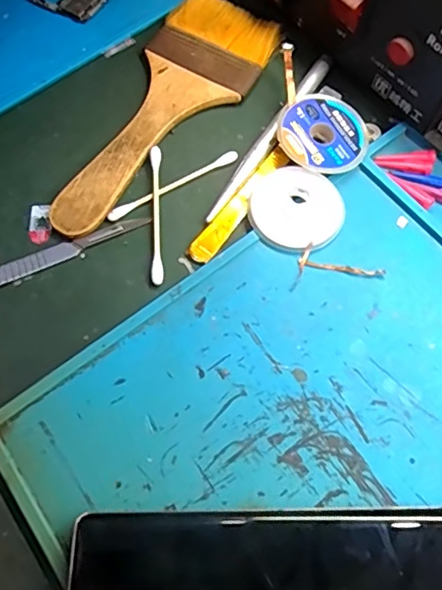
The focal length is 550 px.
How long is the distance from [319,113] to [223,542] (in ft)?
0.639

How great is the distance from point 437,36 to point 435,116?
45mm

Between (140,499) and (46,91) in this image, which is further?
(46,91)

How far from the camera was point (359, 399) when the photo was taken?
9.21 inches

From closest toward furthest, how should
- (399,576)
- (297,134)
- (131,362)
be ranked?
(399,576), (131,362), (297,134)

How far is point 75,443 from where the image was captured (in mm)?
227

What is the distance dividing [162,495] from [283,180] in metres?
0.145

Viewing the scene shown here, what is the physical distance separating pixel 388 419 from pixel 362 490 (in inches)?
1.14

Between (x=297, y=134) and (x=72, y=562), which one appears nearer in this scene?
(x=72, y=562)

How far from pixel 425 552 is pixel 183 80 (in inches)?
9.35

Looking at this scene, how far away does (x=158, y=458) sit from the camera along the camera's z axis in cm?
22.4

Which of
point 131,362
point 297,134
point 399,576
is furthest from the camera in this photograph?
point 297,134

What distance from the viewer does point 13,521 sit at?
22.0cm

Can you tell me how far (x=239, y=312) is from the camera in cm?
24.6

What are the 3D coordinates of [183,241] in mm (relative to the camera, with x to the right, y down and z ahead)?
(-18, -26, 259)

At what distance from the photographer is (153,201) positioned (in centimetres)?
26.3

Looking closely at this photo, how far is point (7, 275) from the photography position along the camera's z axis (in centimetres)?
25.0

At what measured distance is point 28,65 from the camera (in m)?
0.287

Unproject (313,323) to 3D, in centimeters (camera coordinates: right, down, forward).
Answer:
(4.0, 1.2, 24.5)

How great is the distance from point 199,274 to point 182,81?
0.110 metres

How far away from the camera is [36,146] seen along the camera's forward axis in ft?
0.903

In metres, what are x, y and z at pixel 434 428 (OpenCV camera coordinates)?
(0.086, 0.053, 0.231)

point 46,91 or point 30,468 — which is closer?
point 30,468
